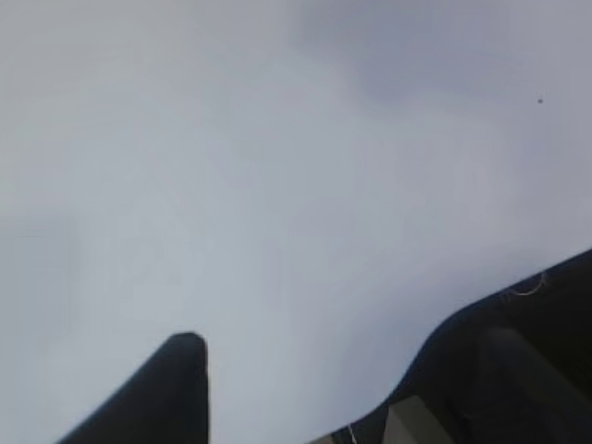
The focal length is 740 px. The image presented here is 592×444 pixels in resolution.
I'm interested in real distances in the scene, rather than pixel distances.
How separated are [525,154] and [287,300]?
0.404 feet

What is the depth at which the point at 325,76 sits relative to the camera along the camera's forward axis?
325 mm

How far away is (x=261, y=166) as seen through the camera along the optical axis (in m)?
0.324

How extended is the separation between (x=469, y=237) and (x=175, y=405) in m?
0.245

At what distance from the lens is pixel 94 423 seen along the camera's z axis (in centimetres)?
9.2

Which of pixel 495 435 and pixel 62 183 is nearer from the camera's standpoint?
pixel 495 435

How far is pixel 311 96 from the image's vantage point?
0.325m

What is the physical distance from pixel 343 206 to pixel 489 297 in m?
0.077

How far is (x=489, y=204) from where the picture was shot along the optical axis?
1.070 feet

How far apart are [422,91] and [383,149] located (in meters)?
0.031

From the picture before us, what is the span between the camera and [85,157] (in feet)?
1.059

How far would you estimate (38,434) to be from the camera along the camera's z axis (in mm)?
322

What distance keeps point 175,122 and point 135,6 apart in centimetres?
5.3

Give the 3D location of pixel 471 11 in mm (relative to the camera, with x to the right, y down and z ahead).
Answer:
(78, -94, 327)

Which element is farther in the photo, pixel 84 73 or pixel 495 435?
pixel 84 73

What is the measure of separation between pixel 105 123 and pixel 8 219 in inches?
2.23

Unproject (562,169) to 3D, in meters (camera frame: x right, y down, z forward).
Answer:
(0.118, -0.023, 0.327)

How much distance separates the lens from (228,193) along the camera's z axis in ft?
1.063

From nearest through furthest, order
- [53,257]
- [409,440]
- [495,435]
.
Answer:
1. [495,435]
2. [53,257]
3. [409,440]

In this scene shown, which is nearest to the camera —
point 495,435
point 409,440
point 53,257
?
point 495,435

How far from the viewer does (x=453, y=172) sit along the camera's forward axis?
326 millimetres

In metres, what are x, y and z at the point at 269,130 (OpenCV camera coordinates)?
(-0.012, -0.040, 0.325)
